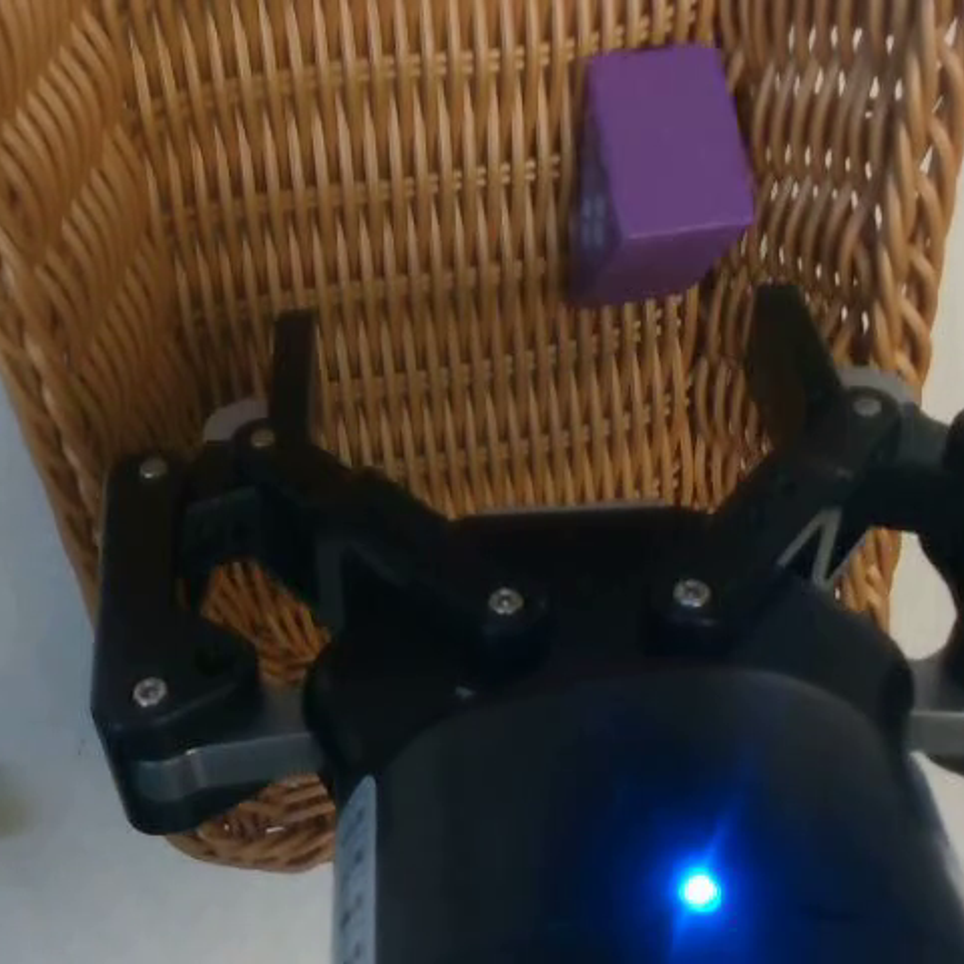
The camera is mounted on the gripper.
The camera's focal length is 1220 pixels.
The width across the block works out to 1.4 inches.
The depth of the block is 10.2 inches.
